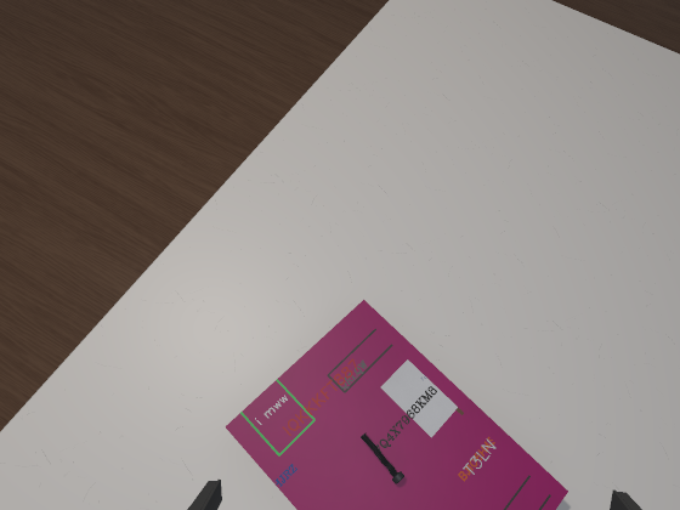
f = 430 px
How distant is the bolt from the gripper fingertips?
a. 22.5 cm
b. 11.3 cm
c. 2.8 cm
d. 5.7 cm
a
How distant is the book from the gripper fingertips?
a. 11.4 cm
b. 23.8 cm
b
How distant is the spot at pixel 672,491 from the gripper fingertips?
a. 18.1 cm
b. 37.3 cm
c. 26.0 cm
b
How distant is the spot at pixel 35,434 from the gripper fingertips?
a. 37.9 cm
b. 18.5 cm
a
